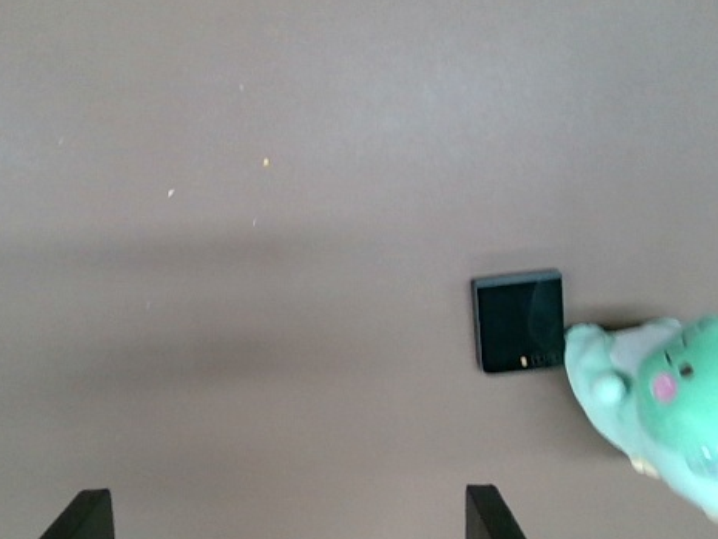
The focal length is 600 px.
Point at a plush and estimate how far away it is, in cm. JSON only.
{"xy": [707, 402], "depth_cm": 34.3}
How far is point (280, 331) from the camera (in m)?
0.510
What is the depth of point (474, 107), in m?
0.471
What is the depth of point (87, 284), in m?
0.507
